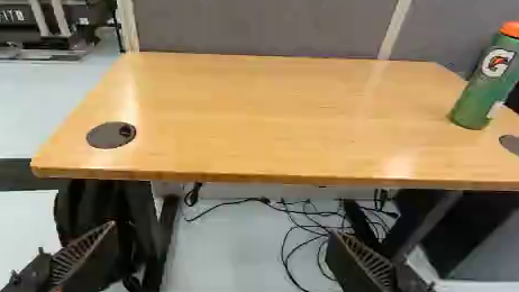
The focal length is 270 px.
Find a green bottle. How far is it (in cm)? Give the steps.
Location: (495, 82)
Edge pixels: (480, 61), (515, 84)
Size in pixels = sqrt((515 - 480)^2 + (84 - 61)^2) = 42 px
Physical size: about 7.6 cm
Depth = focal length * physical size / size in pixels = 270 * 7.6 / 42 = 48.9 cm
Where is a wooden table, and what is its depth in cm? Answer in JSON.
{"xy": [279, 117], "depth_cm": 58.6}
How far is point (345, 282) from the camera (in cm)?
15.7
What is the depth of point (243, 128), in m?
0.55
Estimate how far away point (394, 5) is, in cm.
80.5
